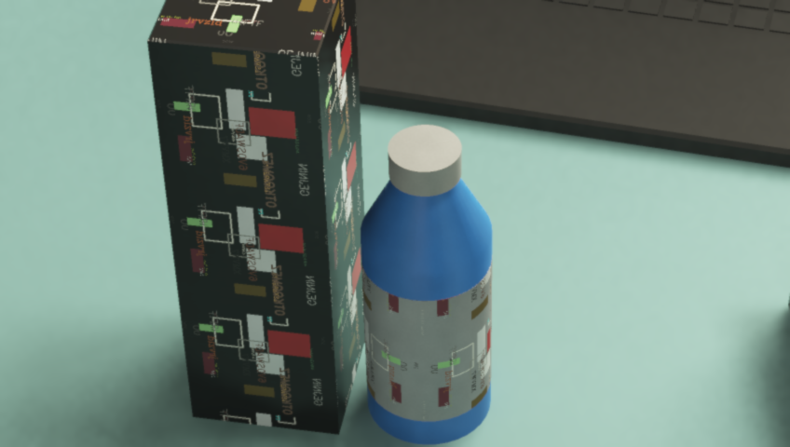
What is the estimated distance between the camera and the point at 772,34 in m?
1.17

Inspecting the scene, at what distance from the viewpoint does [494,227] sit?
107.7 centimetres

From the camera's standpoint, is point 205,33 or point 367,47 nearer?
point 205,33

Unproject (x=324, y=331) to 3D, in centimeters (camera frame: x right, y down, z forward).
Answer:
(-3.0, 4.6, 93.3)

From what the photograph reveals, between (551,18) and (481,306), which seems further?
(551,18)

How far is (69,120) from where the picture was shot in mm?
1147

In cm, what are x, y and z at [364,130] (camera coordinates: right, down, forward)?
(-1.6, -4.8, 113.5)

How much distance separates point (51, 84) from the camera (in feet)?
3.84

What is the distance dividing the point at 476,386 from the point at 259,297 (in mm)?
106

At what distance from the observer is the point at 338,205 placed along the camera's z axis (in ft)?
3.00

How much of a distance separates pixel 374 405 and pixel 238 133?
166mm

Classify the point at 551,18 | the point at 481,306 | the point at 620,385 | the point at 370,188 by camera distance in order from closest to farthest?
1. the point at 481,306
2. the point at 620,385
3. the point at 370,188
4. the point at 551,18

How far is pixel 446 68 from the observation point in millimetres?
1153

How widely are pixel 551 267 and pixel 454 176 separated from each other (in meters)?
0.17

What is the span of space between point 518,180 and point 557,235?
0.148 feet

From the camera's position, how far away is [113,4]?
1224mm

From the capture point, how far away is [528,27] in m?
1.18
